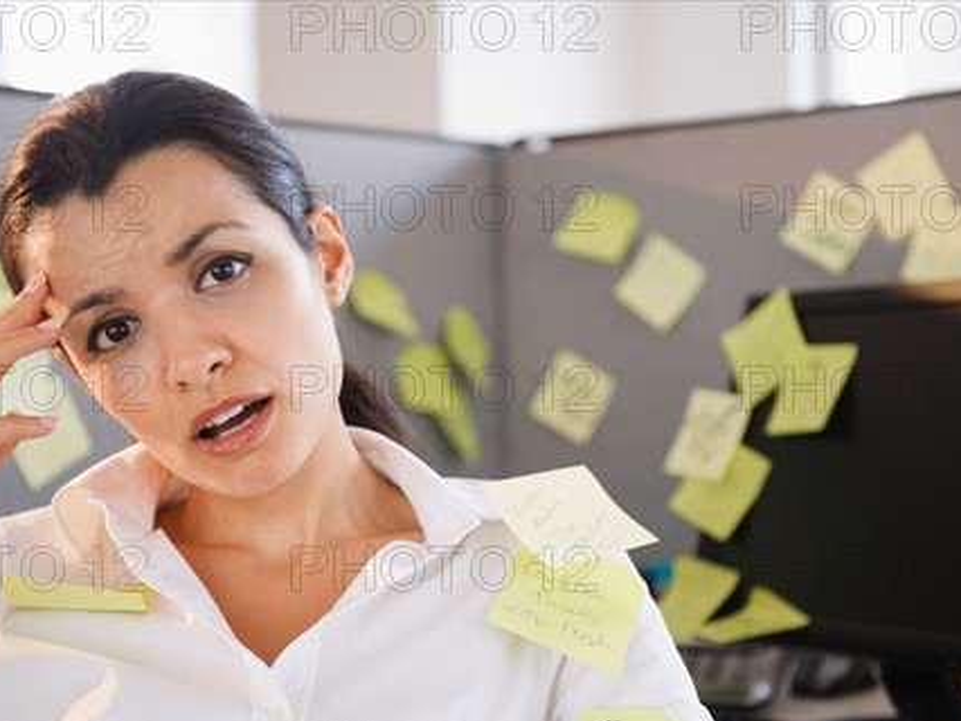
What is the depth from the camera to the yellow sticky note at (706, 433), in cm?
164.1
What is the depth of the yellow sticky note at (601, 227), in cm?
179.2
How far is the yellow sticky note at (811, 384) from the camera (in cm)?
152.7
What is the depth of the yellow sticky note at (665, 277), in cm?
176.3
